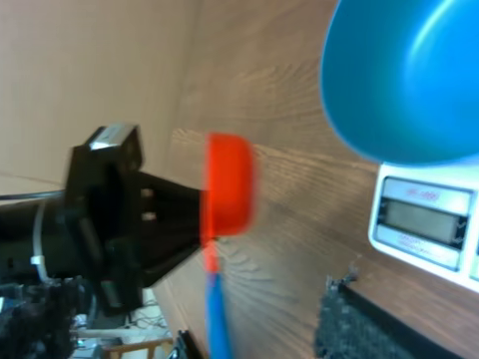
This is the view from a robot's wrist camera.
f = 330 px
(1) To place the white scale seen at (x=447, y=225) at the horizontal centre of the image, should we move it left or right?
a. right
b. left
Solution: b.
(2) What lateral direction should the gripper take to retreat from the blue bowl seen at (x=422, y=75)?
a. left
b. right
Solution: a.
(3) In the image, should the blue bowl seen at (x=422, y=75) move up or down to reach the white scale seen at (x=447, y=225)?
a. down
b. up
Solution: a.
